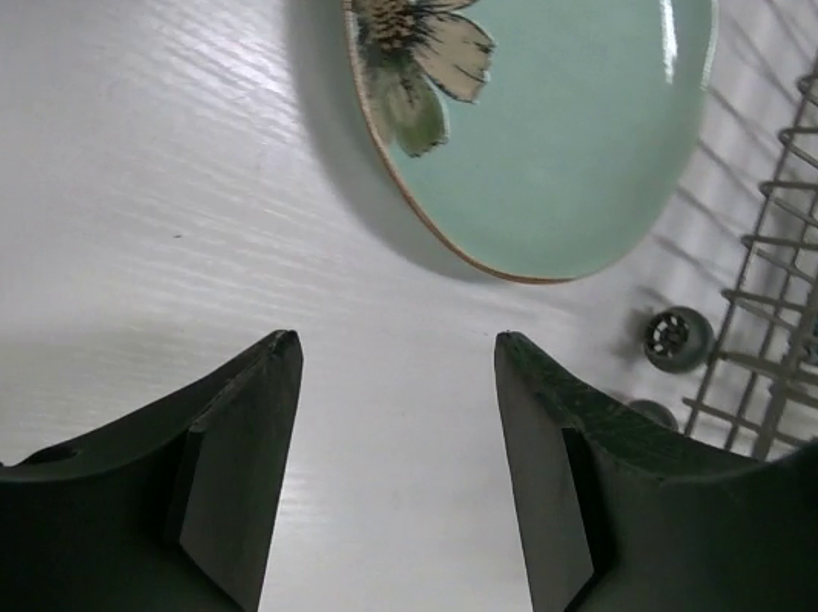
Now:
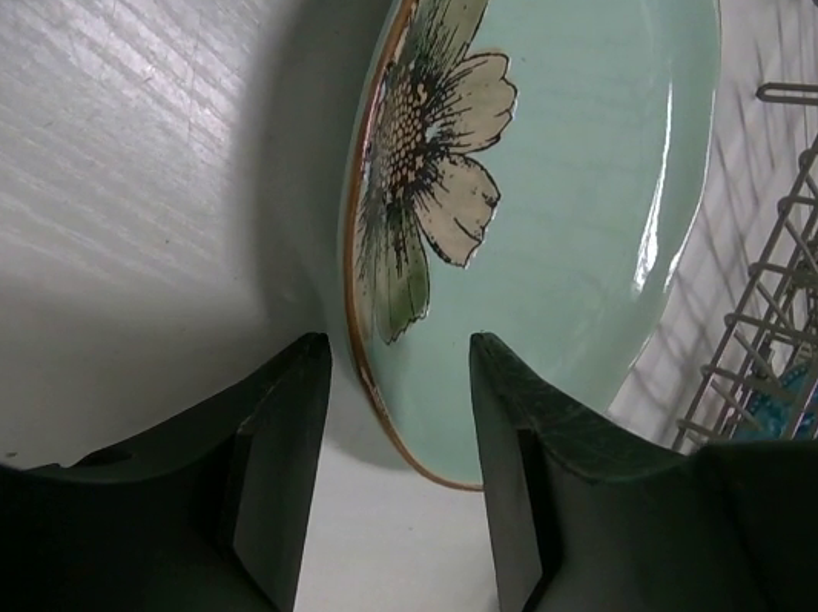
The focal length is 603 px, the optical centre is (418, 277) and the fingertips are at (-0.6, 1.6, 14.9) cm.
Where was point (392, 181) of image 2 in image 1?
[387, 35]
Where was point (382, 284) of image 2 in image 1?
[397, 111]
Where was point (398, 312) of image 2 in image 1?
[417, 135]
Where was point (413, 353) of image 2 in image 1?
[440, 172]
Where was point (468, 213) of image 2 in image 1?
[466, 59]
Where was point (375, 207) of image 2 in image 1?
[373, 51]
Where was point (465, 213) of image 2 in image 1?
[463, 60]
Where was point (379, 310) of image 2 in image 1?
[397, 129]
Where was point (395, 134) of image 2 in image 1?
out of view
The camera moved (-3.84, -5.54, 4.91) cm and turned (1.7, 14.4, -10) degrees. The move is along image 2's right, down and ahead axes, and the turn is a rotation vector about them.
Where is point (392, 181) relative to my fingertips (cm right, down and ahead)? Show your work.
Same point in image 1: (387, 35)
Lens distortion: small
Without the rotation = (387, 35) rotated by (-1.7, -14.4, 10) degrees = (275, 32)
Disparity in y = 32 − 181 = -149 px
Pixels from centre = 32 − 277 = -245 px
Depth = (focal length × move down − pixels from centre × move ahead) / disparity = (603 × (-5.54) − (-245) × 4.91) / (-149) = (-3340.62 − (-1202.95)) / (-149) = -2137.67 / (-149) = 14.3 cm
Right of the camera = (x − centre x) × depth / focal length = (392 − 418) × 14.3 / 603 = -0.6 cm
Down from the camera = (y − centre y) × depth / focal length = (181 − 277) × 14.3 / 603 = -2.3 cm
From the fingertips = (right, down, depth) − fingertips = (-0.6, -2.3, 14.3) − (-0.6, 1.6, 14.9) = (0.0, -3.9, -0.6) cm
Would closing now pinch that exact spot? no
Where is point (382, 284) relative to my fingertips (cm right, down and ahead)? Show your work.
Same point in image 1: (397, 111)
Lens distortion: small
Without the rotation = (397, 111) rotated by (-1.7, -14.4, 10) degrees = (271, 110)
Disparity in y = 110 − 284 = -174 px
Pixels from centre = 110 − 277 = -167 px
Depth = (focal length × move down − pixels from centre × move ahead) / disparity = (603 × (-5.54) − (-167) × 4.91) / (-174) = (-3340.62 − (-819.97)) / (-174) = -2520.65 / (-174) = 14.5 cm
Right of the camera = (x − centre x) × depth / focal length = (382 − 418) × 14.5 / 603 = -0.9 cm
Down from the camera = (y − centre y) × depth / focal length = (284 − 277) × 14.5 / 603 = 0.2 cm
From the fingertips = (right, down, depth) − fingertips = (-0.9, 0.2, 14.5) − (-0.6, 1.6, 14.9) = (-0.3, -1.4, -0.4) cm
Would closing now pinch that exact spot? maybe
